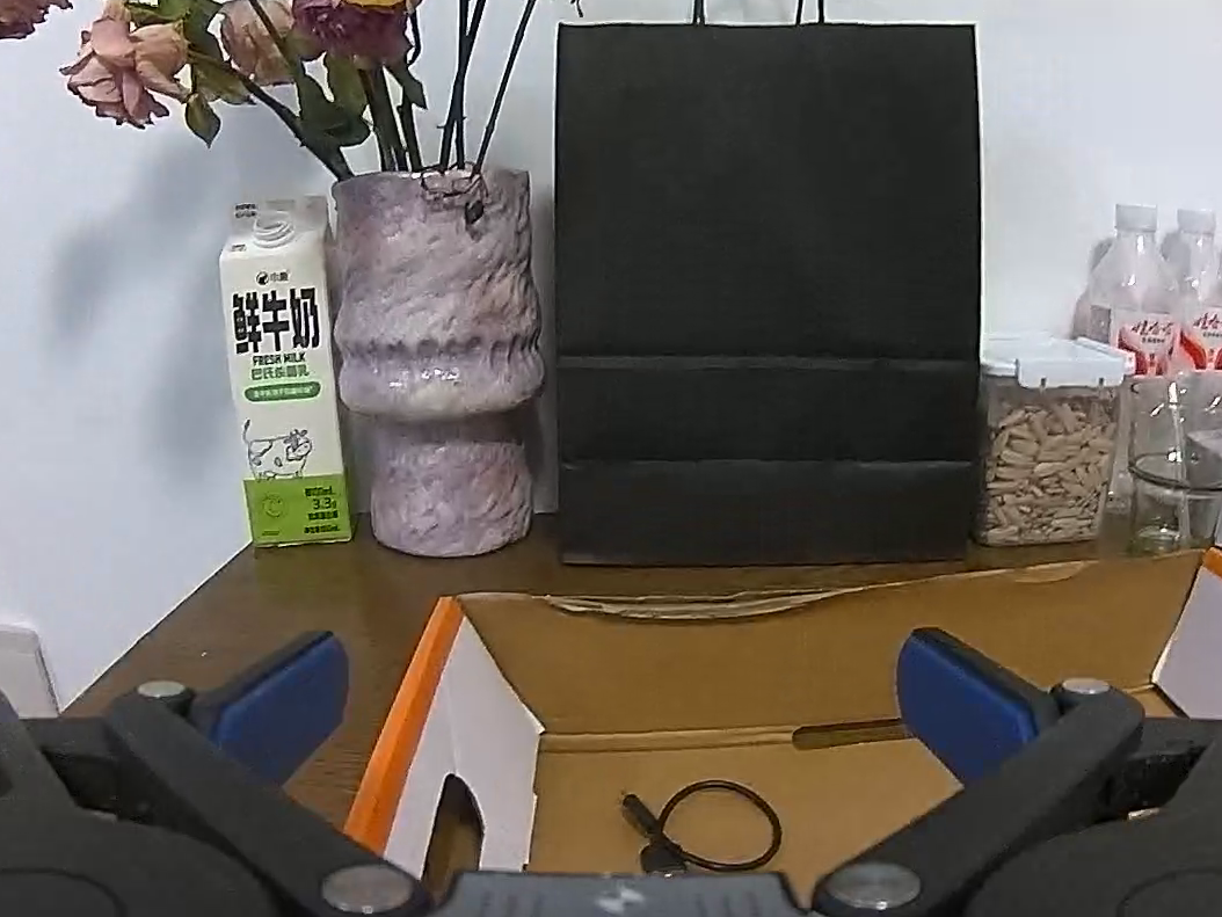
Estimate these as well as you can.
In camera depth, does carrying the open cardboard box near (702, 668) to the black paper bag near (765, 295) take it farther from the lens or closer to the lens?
Farther
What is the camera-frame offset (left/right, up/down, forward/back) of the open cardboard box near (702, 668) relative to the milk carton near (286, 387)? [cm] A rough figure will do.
Right 25 cm, then down 12 cm, then back 21 cm
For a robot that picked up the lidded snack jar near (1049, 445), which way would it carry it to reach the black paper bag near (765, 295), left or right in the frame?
Left
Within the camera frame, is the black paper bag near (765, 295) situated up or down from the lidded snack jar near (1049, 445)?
Up
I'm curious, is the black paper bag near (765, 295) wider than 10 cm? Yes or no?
Yes
